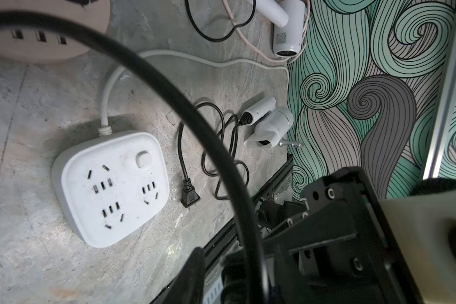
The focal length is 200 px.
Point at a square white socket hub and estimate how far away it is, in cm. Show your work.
Position in the image: (109, 173)
Endpoints: (97, 138), (129, 233)
Span in pixels = √((129 - 97)² + (233 - 138)²) = 100 px
True span ≈ 10.0 cm
Depth = focal length × true span / span in pixels = 200 × 10.0 / 100 = 20.0 cm
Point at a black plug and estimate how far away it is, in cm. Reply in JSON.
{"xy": [191, 197], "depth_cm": 30.1}
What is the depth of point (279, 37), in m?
0.500
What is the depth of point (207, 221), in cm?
36.7
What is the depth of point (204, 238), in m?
0.365
